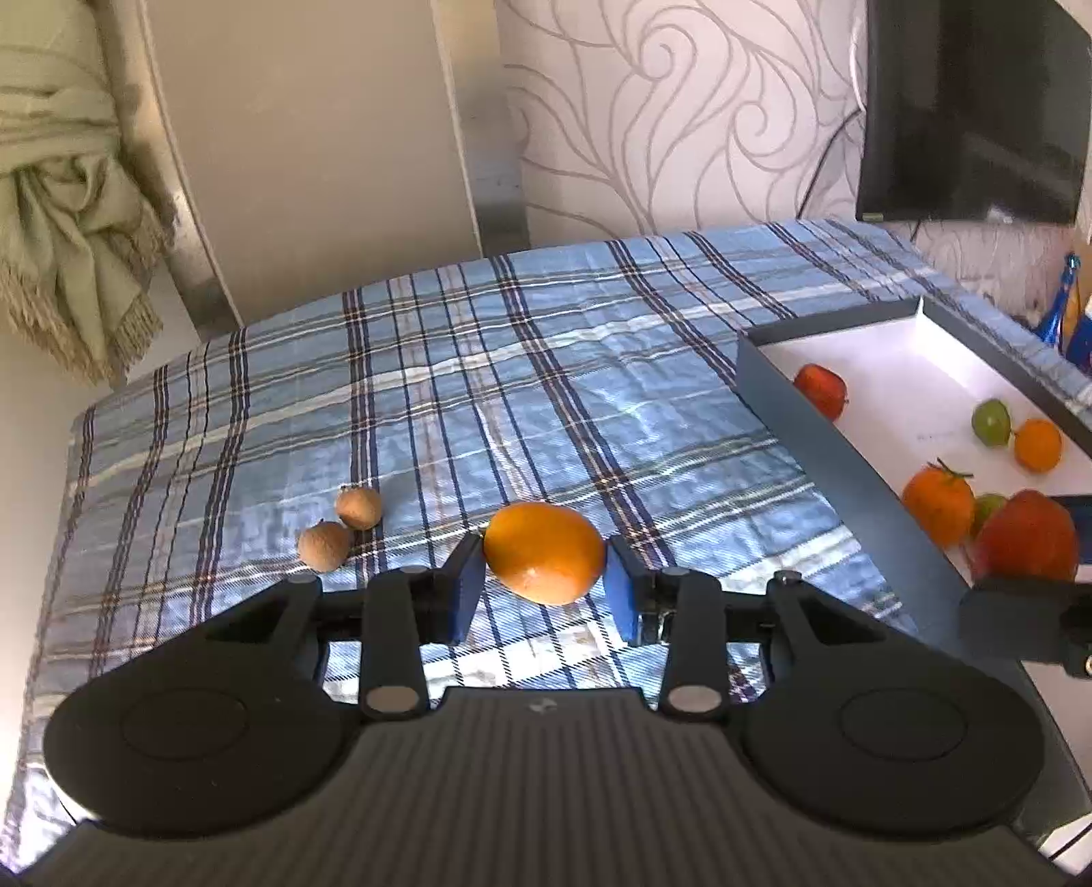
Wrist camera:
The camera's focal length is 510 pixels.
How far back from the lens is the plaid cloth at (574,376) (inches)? 12.8 inches
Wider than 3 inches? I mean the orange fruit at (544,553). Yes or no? No
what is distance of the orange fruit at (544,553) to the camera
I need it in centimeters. 13.6 centimeters
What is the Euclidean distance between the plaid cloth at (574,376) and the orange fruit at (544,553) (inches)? 7.9 inches
